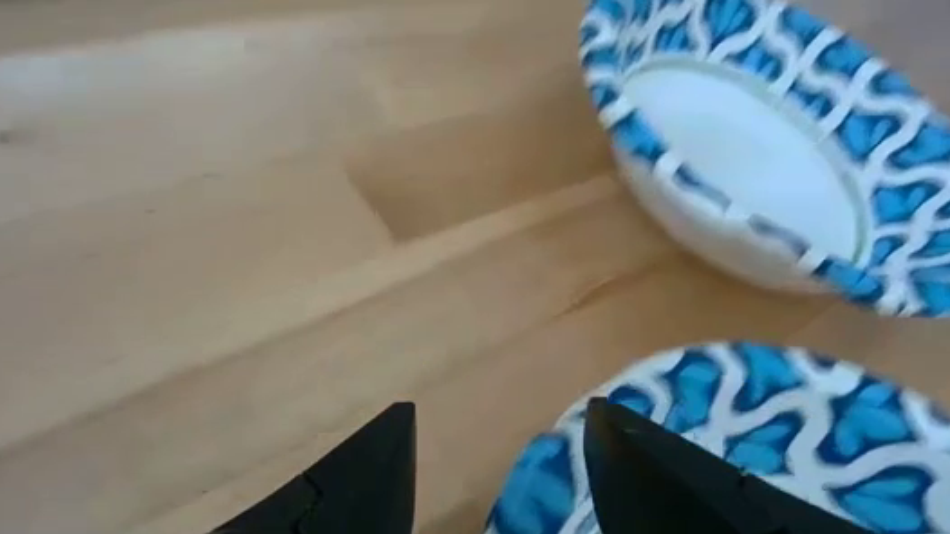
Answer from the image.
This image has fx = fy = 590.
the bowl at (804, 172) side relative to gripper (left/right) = right
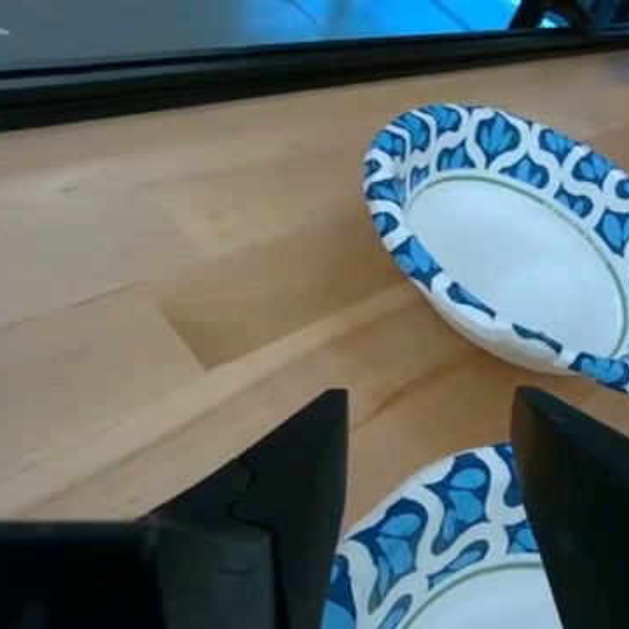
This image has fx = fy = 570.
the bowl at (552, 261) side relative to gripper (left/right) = right
